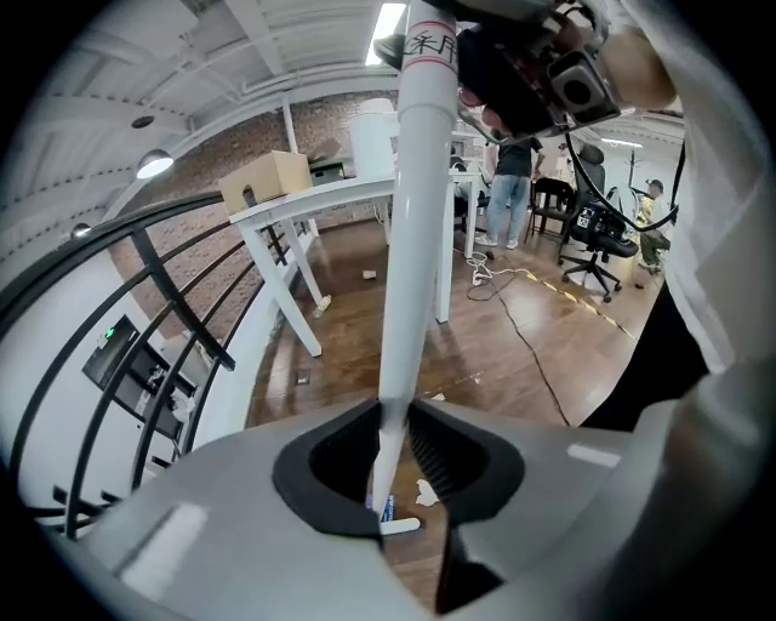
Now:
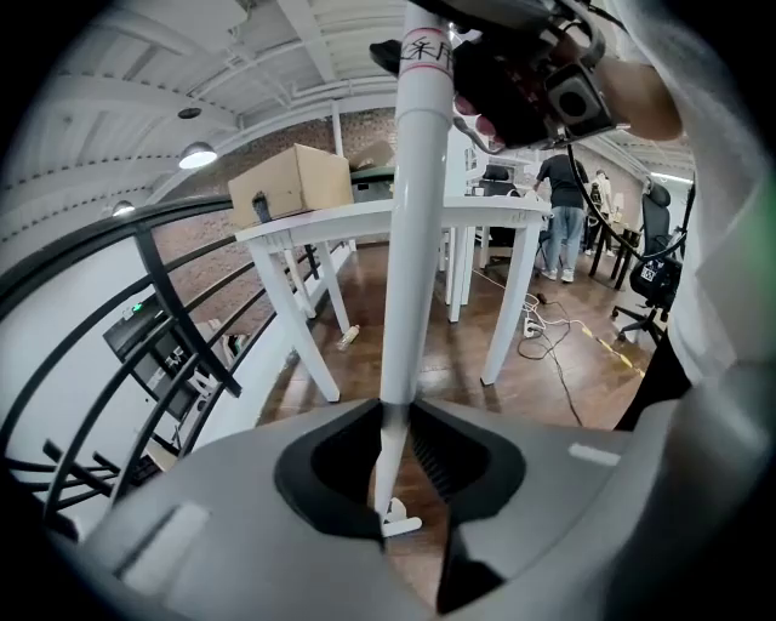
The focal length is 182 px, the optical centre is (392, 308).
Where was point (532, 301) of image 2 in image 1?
[481, 258]
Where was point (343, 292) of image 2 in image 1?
[313, 270]
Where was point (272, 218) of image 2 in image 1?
[256, 203]
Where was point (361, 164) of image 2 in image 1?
[317, 156]
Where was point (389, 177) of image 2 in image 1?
[339, 165]
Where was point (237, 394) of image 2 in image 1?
[232, 368]
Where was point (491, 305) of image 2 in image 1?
hidden
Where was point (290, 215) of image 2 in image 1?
[270, 199]
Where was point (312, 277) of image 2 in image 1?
[282, 262]
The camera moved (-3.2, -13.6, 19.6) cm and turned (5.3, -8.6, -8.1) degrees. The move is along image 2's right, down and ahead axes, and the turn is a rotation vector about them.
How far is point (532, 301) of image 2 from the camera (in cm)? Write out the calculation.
Match in image 1: (481, 258)
Lens distortion: too large to triangulate
Estimated depth: about 132.1 cm
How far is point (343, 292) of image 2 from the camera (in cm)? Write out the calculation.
Match in image 1: (313, 270)
Lens distortion: small
With the camera's turn undone = (313, 270) rotated by (-5.3, 8.6, 8.1) degrees = (349, 281)
Disparity in y = 281 - 292 = -11 px
Pixels from centre = 281 - 308 = -27 px
Depth = (focal length * move down - pixels from centre * move ahead) / disparity = (182 * (-13.6) - (-27) * 19.6) / (-11) = (-2475.2 - (-529.2)) / (-11) = -1946 / (-11) = 176.9 cm
